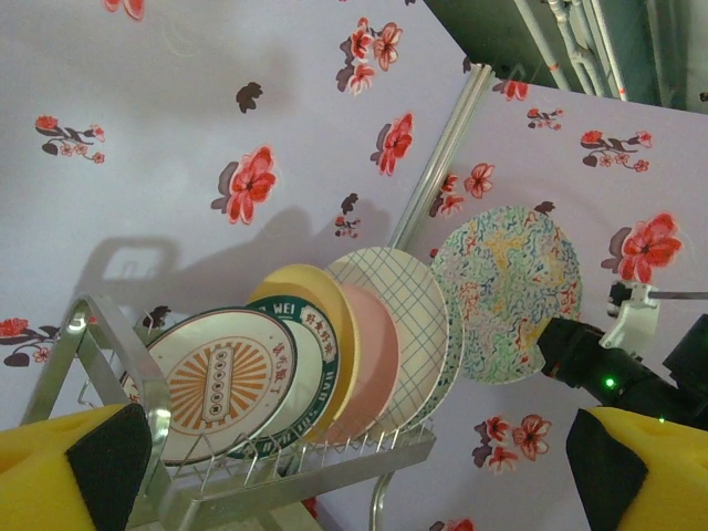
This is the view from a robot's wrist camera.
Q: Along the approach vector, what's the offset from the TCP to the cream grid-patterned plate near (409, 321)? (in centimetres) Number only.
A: 36.5
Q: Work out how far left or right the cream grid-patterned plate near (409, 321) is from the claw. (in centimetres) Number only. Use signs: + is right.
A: 6.0
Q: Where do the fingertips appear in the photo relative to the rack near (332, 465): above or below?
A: Above
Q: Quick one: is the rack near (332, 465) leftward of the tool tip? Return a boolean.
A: True
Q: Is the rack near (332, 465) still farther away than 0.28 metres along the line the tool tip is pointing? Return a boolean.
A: False
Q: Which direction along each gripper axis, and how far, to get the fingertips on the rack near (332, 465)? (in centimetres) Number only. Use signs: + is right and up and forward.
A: [-2.5, -28.2, 18.9]
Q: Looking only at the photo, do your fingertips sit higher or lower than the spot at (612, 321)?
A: Lower
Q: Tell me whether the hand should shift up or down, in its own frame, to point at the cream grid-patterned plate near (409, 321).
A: down
